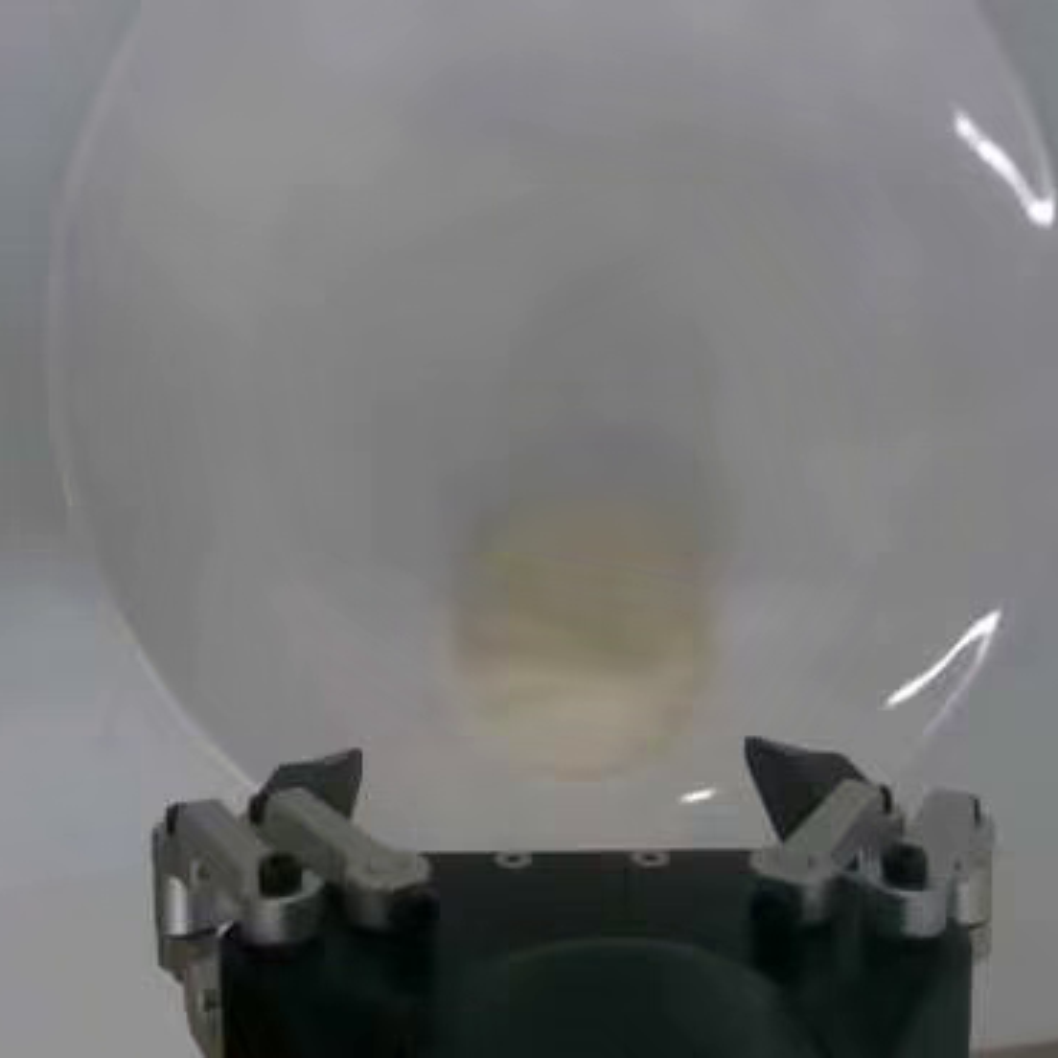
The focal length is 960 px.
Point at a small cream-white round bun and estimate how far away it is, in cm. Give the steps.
Pixel: (582, 636)
Edges: (575, 502), (589, 778)
Apparent size = √((589 − 575)² + (778 − 502)²) = 276 px
Physical size ≈ 9.1 cm
Depth = focal length × physical size ÷ apparent size = 960 × 9.1 ÷ 276 = 31.7 cm
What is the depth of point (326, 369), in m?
0.28
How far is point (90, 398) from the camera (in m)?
0.26
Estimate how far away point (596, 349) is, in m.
0.30
